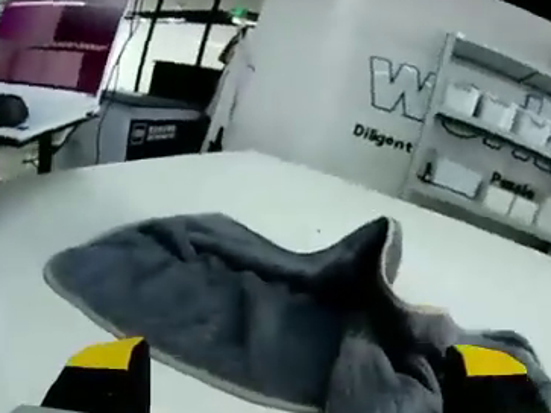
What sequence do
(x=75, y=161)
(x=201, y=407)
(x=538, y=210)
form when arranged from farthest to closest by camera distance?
(x=75, y=161), (x=538, y=210), (x=201, y=407)

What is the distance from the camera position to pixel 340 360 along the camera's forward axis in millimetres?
239

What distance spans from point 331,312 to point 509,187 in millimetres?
2794

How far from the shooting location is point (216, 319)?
0.899ft

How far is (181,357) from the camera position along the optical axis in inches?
8.90

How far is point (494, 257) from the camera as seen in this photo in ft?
2.283

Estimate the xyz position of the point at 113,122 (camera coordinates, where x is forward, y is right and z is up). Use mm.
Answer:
(2084, -1194, 608)

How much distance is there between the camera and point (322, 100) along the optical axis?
266.2cm

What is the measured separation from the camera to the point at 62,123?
1.274 feet

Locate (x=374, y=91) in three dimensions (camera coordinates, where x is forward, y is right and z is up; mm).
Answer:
(2606, 860, 1007)

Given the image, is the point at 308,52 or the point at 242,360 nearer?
the point at 242,360

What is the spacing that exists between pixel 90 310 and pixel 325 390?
0.694ft

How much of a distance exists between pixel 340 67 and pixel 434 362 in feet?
9.250

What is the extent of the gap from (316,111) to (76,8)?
241.6cm

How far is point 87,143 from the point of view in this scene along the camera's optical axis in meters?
2.222

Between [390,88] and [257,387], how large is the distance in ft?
9.180

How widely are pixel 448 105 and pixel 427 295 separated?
6.831 feet

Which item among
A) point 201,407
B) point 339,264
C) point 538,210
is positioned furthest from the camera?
point 538,210

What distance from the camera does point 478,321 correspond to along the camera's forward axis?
1.251 feet

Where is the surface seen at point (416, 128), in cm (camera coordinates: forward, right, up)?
(252.9, 121.3, 67.4)

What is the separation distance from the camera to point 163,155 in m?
2.502

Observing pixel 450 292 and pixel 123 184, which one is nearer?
pixel 450 292

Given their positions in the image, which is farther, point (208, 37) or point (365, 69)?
point (208, 37)
